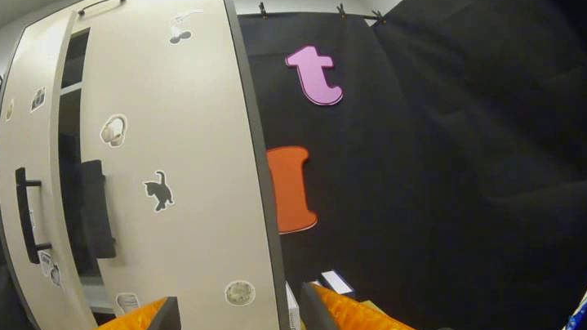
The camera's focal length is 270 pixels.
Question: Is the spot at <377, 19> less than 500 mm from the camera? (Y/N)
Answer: N

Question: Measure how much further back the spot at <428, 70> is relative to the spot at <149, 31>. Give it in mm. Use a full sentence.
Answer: Behind the spot at <149, 31>, at a greater camera distance, sits the spot at <428, 70>, by 519 mm.

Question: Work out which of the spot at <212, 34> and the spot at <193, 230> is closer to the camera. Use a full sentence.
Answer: Between the spot at <212, 34> and the spot at <193, 230>, the one that comes first in depth is the spot at <193, 230>.

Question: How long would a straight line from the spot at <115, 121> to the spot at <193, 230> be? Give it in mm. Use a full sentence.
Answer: From the spot at <115, 121> to the spot at <193, 230> it is 236 mm.

